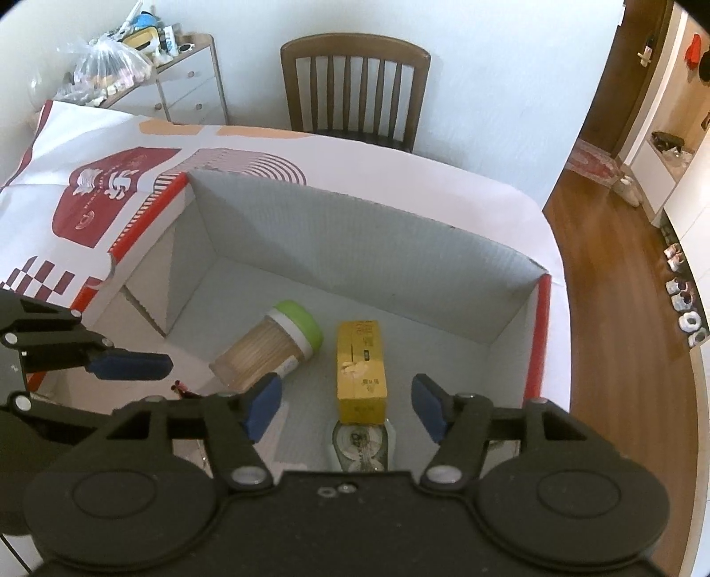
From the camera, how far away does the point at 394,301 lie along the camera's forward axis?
0.890 feet

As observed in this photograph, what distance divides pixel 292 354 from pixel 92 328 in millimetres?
149

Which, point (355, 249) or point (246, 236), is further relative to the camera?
point (246, 236)

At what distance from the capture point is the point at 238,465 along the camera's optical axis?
58 mm

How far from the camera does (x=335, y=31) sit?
0.771 meters

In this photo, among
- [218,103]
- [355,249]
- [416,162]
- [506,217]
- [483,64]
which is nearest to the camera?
[355,249]

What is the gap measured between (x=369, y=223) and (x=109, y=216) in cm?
37.9

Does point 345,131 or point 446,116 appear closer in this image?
point 446,116

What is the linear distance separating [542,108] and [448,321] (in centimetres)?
96.8

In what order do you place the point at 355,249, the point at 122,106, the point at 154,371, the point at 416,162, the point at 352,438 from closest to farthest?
1. the point at 154,371
2. the point at 352,438
3. the point at 355,249
4. the point at 416,162
5. the point at 122,106

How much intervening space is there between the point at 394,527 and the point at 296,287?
266 millimetres

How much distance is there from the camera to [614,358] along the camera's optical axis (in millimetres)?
1066

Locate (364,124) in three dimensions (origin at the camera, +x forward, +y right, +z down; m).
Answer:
(1.030, 0.056, -0.617)

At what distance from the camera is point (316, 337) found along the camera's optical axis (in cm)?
23.6

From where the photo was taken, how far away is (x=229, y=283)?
301 mm

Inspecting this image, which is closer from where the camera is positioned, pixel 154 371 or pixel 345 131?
pixel 154 371

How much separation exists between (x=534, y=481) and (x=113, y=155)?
2.240ft

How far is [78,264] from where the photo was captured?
31.9cm

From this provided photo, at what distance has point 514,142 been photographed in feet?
3.010

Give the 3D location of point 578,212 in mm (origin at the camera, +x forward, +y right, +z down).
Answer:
(1543, 1353, -530)

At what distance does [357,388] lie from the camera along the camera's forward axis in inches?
8.02

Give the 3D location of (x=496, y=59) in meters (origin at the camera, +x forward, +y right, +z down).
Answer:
(0.707, 0.439, -0.719)

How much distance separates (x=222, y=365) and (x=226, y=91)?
1.253 metres
